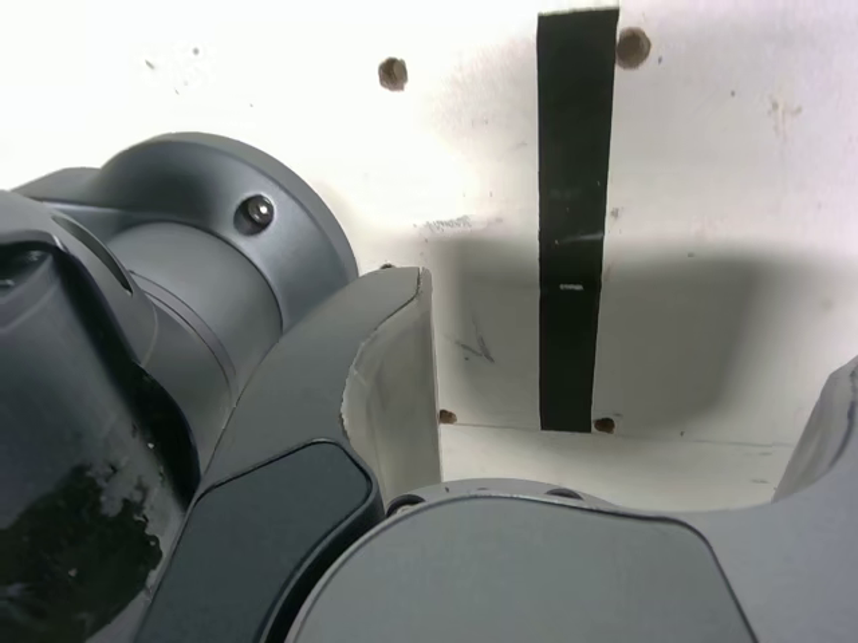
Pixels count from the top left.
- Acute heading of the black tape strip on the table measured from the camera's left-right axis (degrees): 83 deg
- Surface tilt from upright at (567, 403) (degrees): 89 deg
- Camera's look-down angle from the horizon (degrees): 53 deg
